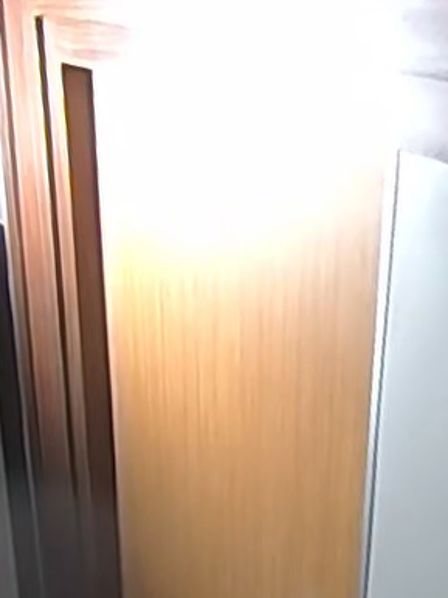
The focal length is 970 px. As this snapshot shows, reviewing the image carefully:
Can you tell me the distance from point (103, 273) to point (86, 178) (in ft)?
0.365

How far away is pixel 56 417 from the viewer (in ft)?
4.792

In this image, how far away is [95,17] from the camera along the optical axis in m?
0.919

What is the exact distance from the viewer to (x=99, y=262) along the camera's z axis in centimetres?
114.9

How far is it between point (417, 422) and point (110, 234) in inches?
18.89

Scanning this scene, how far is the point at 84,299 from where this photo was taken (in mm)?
1205

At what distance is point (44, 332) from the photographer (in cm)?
135.1

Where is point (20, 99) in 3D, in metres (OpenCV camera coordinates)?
(-0.241, -0.236, 1.143)

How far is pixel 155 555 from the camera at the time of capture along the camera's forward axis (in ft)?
4.556

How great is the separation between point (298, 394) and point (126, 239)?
323 mm

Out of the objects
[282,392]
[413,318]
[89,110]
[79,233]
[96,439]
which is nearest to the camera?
[413,318]

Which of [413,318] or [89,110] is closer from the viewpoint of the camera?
[413,318]

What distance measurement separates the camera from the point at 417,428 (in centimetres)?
74.1

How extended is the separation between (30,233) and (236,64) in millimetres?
451

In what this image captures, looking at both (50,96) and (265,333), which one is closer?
(265,333)

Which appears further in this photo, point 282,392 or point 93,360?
point 93,360

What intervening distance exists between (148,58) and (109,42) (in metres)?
0.047

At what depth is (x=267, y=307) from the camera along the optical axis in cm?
90.5

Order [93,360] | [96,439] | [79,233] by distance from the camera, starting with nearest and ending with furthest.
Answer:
[79,233] → [93,360] → [96,439]

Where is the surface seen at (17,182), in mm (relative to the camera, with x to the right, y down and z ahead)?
(-261, -148, 1215)

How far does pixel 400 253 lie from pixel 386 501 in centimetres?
19.5

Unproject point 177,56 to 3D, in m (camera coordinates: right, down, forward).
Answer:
(-0.045, -0.224, 0.912)

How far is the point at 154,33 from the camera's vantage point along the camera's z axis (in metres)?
0.911
